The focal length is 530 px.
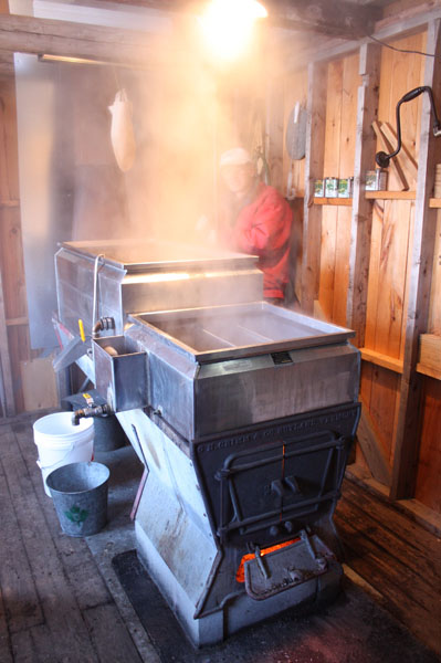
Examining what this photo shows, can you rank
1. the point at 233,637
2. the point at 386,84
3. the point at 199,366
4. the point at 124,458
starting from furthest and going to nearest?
1. the point at 124,458
2. the point at 386,84
3. the point at 233,637
4. the point at 199,366

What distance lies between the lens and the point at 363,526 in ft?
9.23

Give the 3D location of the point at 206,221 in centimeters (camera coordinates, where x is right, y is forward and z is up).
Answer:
(-11, 409, 85)

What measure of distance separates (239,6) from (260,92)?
5.10 ft

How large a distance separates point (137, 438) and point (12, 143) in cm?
263

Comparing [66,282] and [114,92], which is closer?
[66,282]

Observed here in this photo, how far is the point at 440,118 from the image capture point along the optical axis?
253 centimetres

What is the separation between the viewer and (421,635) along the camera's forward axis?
2.08 meters

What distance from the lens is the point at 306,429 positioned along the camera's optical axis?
6.39 feet

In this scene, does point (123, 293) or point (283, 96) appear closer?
point (123, 293)

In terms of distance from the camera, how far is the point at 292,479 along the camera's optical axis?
1.93 metres

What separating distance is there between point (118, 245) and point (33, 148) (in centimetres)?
120

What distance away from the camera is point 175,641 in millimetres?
2027

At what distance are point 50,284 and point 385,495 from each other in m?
2.74

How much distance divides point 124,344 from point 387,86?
207 cm

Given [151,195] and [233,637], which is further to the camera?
[151,195]

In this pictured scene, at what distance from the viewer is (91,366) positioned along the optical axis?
9.26 feet

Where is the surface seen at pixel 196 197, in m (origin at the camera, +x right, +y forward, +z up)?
(-0.19, 4.23, 1.07)

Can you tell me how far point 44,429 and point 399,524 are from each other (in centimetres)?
208

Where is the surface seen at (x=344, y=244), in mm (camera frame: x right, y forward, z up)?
(798, 3416, 559)

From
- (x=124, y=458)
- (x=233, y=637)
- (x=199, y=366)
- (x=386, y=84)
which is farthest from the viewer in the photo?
(x=124, y=458)

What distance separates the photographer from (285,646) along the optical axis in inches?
78.9

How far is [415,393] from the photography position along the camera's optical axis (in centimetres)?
285
